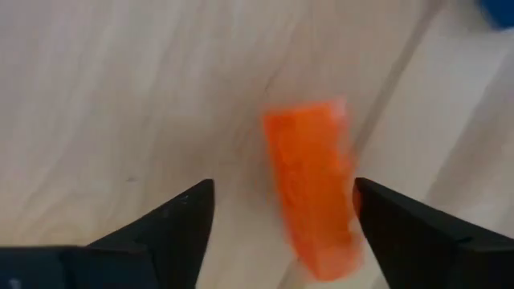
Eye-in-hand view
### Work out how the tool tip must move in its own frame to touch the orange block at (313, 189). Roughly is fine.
right: 11 mm, then up: 7 mm, then back: 9 mm

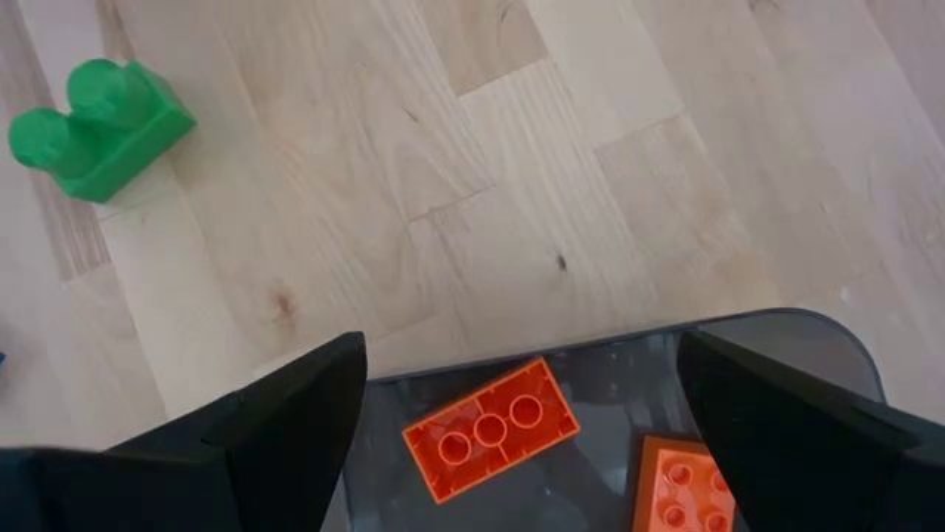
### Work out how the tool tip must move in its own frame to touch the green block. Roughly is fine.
left: 174 mm, then up: 42 mm, then forward: 118 mm

